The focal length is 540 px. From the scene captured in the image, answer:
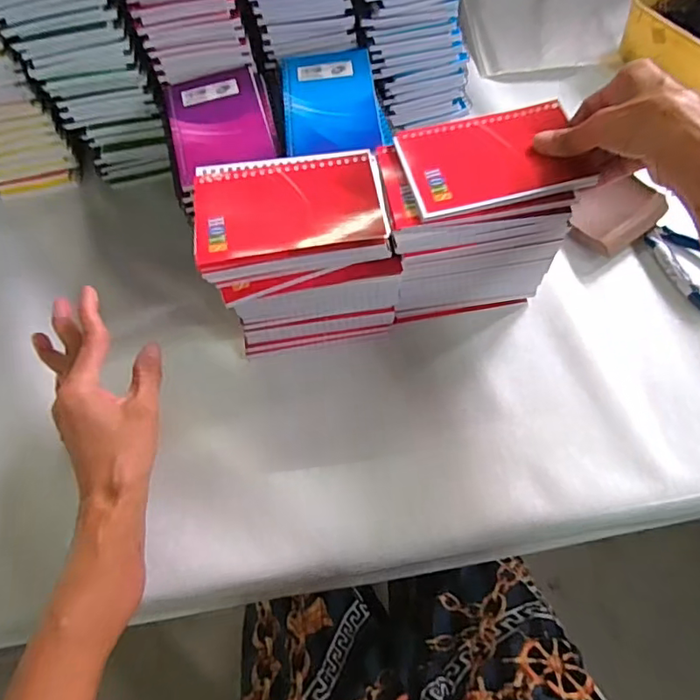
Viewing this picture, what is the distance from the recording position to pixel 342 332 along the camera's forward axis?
0.489m

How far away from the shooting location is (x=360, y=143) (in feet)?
1.480

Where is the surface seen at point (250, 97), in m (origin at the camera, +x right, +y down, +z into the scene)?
(-0.089, -0.229, 0.485)

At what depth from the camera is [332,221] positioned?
14.74 inches

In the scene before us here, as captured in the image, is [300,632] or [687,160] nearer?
[687,160]

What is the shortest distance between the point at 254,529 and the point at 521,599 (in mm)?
314

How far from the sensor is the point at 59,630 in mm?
313

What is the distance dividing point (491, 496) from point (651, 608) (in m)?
0.999

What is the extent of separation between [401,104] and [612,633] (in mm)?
1171

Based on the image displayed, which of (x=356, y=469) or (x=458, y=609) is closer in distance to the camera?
(x=356, y=469)

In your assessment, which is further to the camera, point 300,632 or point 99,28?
point 300,632

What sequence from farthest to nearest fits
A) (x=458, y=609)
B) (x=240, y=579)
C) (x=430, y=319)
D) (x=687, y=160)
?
(x=458, y=609) → (x=430, y=319) → (x=240, y=579) → (x=687, y=160)

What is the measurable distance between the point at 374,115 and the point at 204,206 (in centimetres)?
17.9

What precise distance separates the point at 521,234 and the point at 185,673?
1176 millimetres

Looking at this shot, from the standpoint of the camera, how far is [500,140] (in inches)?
15.83

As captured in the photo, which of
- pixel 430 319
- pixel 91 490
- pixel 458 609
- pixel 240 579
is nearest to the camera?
pixel 91 490

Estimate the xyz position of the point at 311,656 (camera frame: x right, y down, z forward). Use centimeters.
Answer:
(-3.5, 28.9, 51.3)

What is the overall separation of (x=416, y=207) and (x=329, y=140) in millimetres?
125

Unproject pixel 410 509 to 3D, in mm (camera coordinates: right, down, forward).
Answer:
(48, 123, 413)

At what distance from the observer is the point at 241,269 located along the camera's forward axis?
1.235ft

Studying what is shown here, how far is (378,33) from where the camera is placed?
0.509 metres

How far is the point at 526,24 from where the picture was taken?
2.689 ft

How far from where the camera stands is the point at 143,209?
597 millimetres
